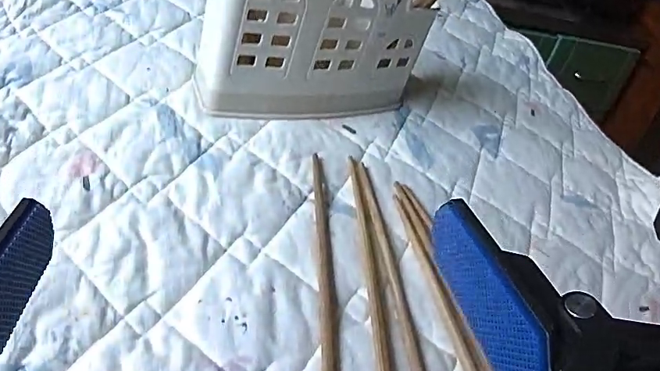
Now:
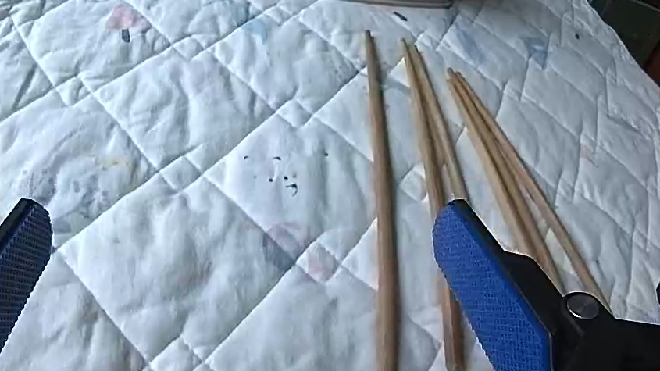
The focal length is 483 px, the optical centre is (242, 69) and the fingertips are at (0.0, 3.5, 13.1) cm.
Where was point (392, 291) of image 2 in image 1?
out of view
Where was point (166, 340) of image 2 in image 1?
out of view
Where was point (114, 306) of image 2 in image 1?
out of view
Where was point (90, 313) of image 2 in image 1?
out of view
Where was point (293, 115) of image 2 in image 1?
[243, 253]
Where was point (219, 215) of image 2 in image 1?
[179, 356]
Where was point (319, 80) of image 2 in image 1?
[267, 214]
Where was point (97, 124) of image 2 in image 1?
[66, 276]
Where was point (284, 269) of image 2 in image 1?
out of view
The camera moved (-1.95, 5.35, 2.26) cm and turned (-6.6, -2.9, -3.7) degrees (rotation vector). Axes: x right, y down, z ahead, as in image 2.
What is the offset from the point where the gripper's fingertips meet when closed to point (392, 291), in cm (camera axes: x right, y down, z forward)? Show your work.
In image 1: out of view, so can't triangulate
Estimated depth ~ 18.9 cm
Right of the camera ~ 6.6 cm
Down from the camera ~ 9.8 cm
Offset = (right, down, depth) - fingertips = (6.6, 9.8, 18.9) - (0.0, 3.5, 13.1) = (6.6, 6.3, 5.8) cm
Would closing now pinch that exact spot? no
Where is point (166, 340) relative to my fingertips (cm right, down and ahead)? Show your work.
In image 1: out of view, so can't triangulate
Estimated depth ~ 16.0 cm
Right of the camera ~ -2.9 cm
Down from the camera ~ 10.2 cm
Offset = (right, down, depth) - fingertips = (-2.9, 10.2, 16.0) - (0.0, 3.5, 13.1) = (-2.9, 6.7, 2.9) cm
Would closing now pinch that exact spot? no
